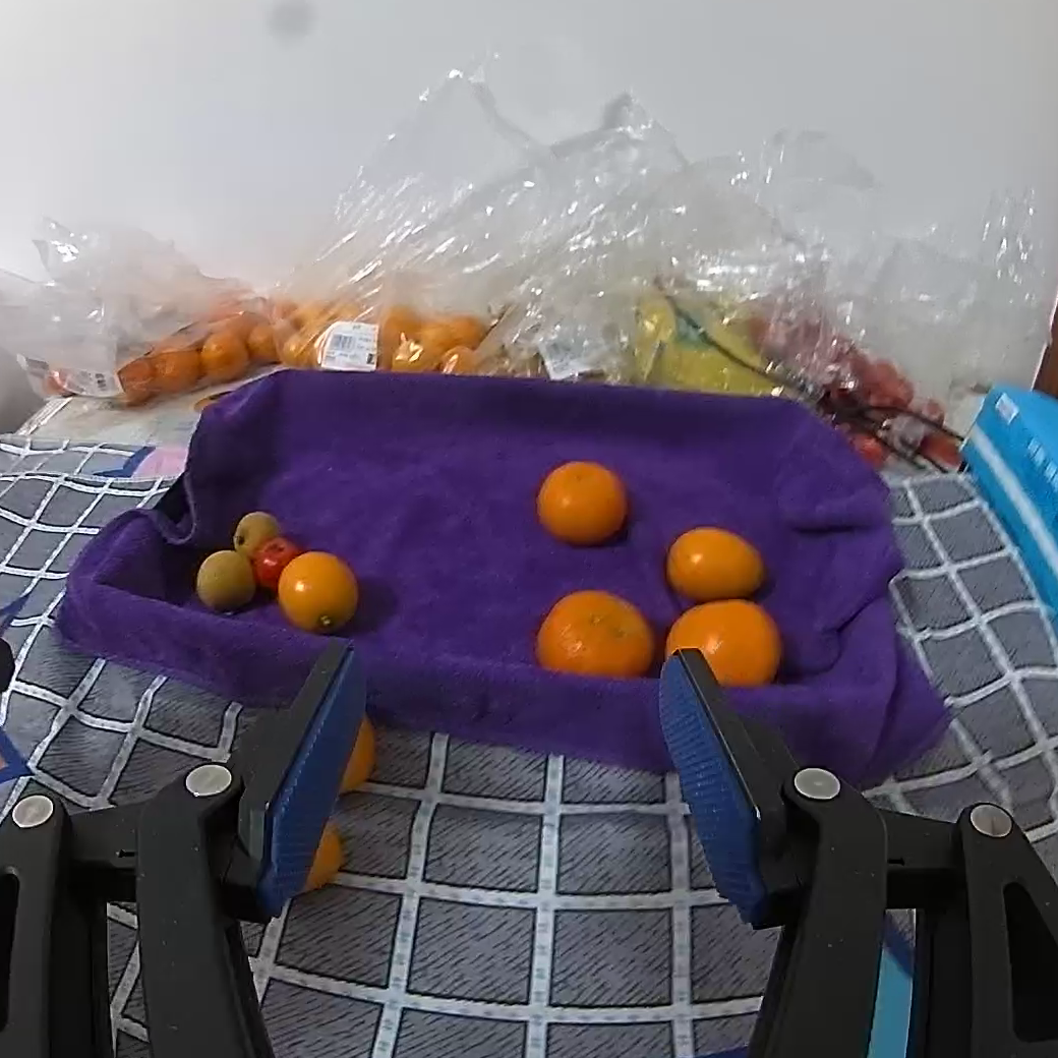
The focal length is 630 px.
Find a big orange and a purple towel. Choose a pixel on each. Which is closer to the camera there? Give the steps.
Big orange: pixel (582, 508), depth ~ 28.4 cm
Purple towel: pixel (407, 475), depth ~ 34.4 cm
Comparison: 28.4 < 34.4
Answer: big orange
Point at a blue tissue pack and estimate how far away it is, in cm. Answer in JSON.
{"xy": [1035, 444], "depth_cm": 25.3}
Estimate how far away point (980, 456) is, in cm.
30.3
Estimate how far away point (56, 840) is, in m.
0.054
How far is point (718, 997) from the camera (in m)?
0.136
